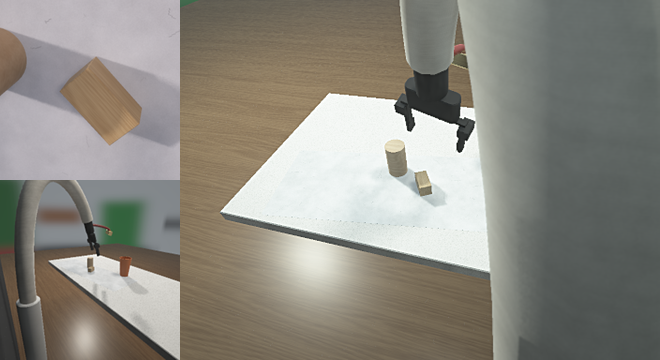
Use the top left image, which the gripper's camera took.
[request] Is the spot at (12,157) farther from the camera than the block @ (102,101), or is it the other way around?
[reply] the spot at (12,157)
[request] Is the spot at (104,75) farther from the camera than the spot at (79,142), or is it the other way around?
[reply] the spot at (79,142)
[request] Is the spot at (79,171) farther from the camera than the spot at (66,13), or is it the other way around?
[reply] the spot at (79,171)
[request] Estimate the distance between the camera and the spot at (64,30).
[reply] approx. 253 mm
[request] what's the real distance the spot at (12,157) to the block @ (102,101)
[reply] approx. 105 mm
